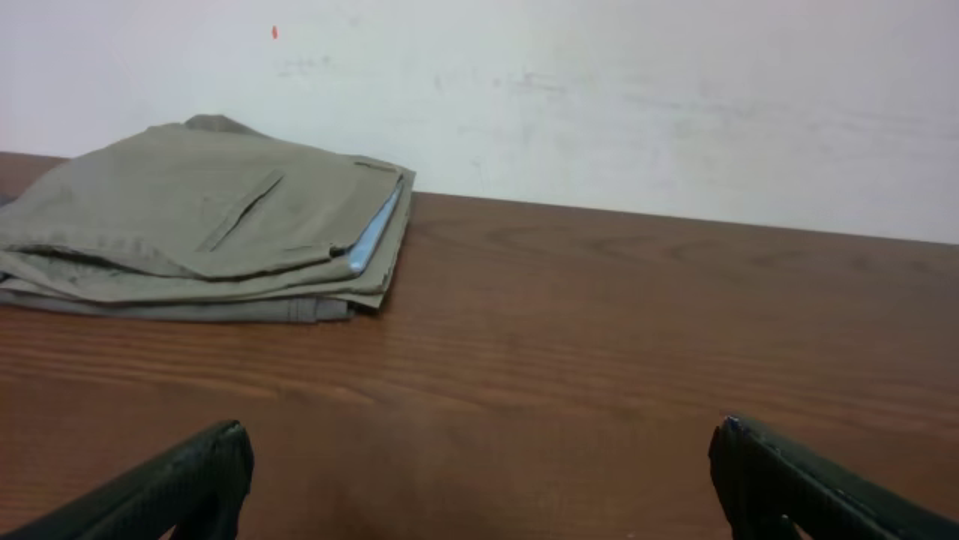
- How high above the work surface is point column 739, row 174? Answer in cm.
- It's 6.7 centimetres up.
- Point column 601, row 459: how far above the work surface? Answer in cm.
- It's 0.0 centimetres up.
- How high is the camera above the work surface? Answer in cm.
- The camera is at 24.7 centimetres.
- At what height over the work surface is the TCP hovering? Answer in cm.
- The tips are 16.8 centimetres up.
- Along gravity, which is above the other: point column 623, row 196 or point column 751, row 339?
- It's point column 623, row 196.
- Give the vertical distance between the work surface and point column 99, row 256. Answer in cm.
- Its height is 4.6 centimetres.
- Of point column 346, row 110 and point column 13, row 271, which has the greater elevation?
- It's point column 346, row 110.
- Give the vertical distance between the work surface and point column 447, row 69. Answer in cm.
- Its height is 14.7 centimetres.
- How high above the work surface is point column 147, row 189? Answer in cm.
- It's 5.4 centimetres up.
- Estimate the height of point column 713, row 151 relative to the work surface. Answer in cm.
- It's 9.1 centimetres up.
